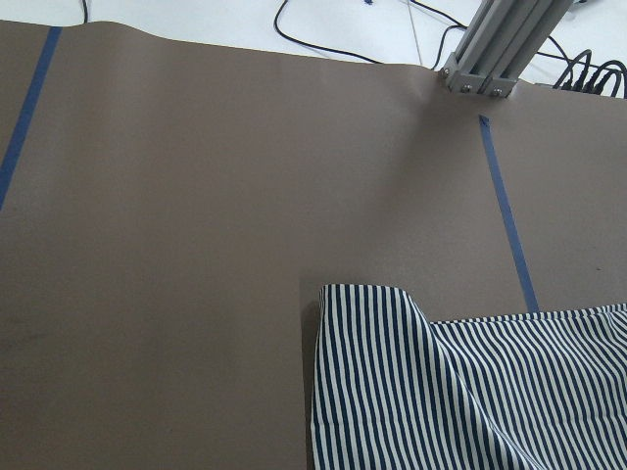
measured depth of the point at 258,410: 11.3 inches
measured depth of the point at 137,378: 11.1 inches
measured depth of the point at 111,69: 15.5 inches
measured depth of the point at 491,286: 14.2 inches
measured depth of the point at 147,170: 13.9 inches
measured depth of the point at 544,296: 14.4 inches
